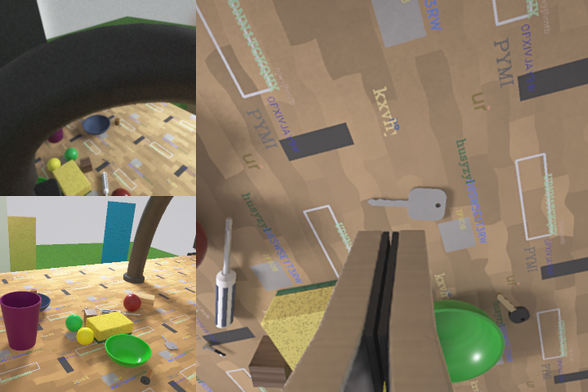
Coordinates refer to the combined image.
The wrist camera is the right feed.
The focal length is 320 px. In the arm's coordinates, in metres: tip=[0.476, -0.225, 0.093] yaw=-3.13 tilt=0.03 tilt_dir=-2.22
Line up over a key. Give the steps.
Key: at (419, 203)
Going straight down, the gripper lands at: (407, 118)
Error right in the image ≈ 0.005 m
Error up in the image ≈ -0.063 m
Image right, in the arm's axes = (cos(yaw), sin(yaw)) = (cos(-3.13), sin(-3.13)) = (-1.000, -0.012)
Image up, in the arm's axes = (-sin(yaw), cos(yaw)) = (0.012, -1.000)
Move = error right × image right + error up × image up = 0.005 × (-1.000, -0.012) + (-0.063) × (0.012, -1.000) = (-0.006, 0.063) m
Target = tip + move = (0.476, -0.225) + (-0.006, 0.063) = (0.470, -0.162) m
Distance to move = √((-0.006)² + 0.063²) = 0.063 m
Lined up already (within 0.02 m)? 0.063 ≥ 0.02, so no
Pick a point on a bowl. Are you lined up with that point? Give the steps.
Bowl: at (467, 339)
Going straight down, the gripper lands at: (407, 118)
Error right in the image ≈ 0.047 m
Error up in the image ≈ -0.214 m
Image right, in the arm's axes = (cos(yaw), sin(yaw)) = (cos(-3.13), sin(-3.13)) = (-1.000, -0.012)
Image up, in the arm's axes = (-sin(yaw), cos(yaw)) = (0.012, -1.000)
Move = error right × image right + error up × image up = 0.047 × (-1.000, -0.012) + (-0.214) × (0.012, -1.000) = (-0.050, 0.213) m
Target = tip + move = (0.476, -0.225) + (-0.050, 0.213) = (0.426, -0.012) m
Distance to move = √((-0.050)² + 0.213²) = 0.219 m
Lined up (within 0.02 m)? 0.219 ≥ 0.02, so no
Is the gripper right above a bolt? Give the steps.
Bolt: at (213, 349)
Going straight down, the gripper lands at: (407, 118)
Error right in the image ≈ -0.196 m
Error up in the image ≈ -0.219 m
Image right, in the arm's axes = (cos(yaw), sin(yaw)) = (cos(-3.13), sin(-3.13)) = (-1.000, -0.012)
Image up, in the arm's axes = (-sin(yaw), cos(yaw)) = (0.012, -1.000)
Move = error right × image right + error up × image up = -0.196 × (-1.000, -0.012) + (-0.219) × (0.012, -1.000) = (0.193, 0.221) m
Target = tip + move = (0.476, -0.225) + (0.193, 0.221) = (0.669, -0.004) m
Distance to move = √(0.193² + 0.221²) = 0.293 m
Lined up (within 0.02 m)? 0.293 ≥ 0.02, so no
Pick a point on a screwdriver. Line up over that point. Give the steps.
Screwdriver: at (226, 285)
Going straight down, the gripper lands at: (407, 118)
Error right in the image ≈ -0.150 m
Error up in the image ≈ -0.128 m
Image right, in the arm's axes = (cos(yaw), sin(yaw)) = (cos(-3.13), sin(-3.13)) = (-1.000, -0.012)
Image up, in the arm's axes = (-sin(yaw), cos(yaw)) = (0.012, -1.000)
Move = error right × image right + error up × image up = -0.150 × (-1.000, -0.012) + (-0.128) × (0.012, -1.000) = (0.148, 0.130) m
Target = tip + move = (0.476, -0.225) + (0.148, 0.130) = (0.624, -0.095) m
Distance to move = √(0.148² + 0.130²) = 0.197 m
Lined up already (within 0.02 m)? 0.197 ≥ 0.02, so no
